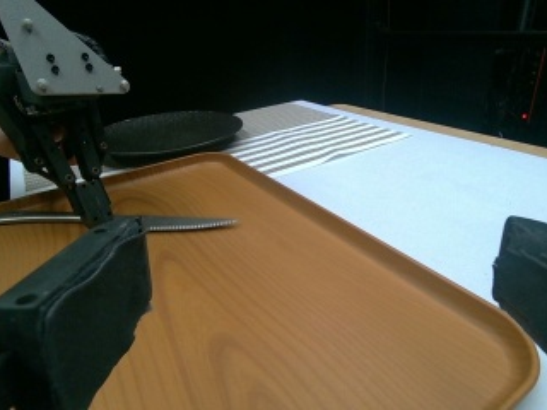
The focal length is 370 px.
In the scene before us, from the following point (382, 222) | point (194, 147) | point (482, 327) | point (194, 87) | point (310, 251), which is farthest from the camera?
point (194, 87)

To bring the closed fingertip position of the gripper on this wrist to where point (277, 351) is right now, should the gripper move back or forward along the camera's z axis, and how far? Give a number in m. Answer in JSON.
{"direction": "forward", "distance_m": 0.078}

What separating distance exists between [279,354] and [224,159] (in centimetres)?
28.0

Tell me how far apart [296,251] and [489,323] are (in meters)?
0.128

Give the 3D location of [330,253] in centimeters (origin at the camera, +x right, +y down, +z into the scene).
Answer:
(4.1, 3.5, 26.3)

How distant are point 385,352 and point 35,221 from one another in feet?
1.031

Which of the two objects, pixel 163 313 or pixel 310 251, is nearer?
pixel 163 313

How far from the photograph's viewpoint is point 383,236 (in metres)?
0.283

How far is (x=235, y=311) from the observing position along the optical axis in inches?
8.53

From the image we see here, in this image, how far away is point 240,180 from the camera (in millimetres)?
389

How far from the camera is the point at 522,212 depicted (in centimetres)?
30.2

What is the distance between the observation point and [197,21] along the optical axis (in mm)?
779

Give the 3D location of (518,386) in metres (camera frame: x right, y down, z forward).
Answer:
(0.105, 0.078, 0.154)

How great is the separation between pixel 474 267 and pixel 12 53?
0.338m

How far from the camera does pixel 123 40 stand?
71.2 cm

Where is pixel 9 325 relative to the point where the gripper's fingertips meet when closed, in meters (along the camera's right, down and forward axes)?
(-0.053, 0.011, -0.056)

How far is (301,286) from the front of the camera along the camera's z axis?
0.233m

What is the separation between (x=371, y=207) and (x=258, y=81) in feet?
2.155

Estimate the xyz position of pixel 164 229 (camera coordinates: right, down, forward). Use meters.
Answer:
(-0.087, 0.020, 0.305)

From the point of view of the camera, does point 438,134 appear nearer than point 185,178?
No

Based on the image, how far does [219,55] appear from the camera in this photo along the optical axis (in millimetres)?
823

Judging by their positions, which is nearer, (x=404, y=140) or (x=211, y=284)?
(x=211, y=284)

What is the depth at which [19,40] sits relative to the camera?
0.228 m

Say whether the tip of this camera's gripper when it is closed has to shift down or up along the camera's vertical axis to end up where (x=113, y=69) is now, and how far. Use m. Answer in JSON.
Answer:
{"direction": "up", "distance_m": 0.101}

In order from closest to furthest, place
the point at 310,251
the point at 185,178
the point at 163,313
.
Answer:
1. the point at 163,313
2. the point at 310,251
3. the point at 185,178

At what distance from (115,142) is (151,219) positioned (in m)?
0.253

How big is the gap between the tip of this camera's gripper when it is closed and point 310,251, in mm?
157
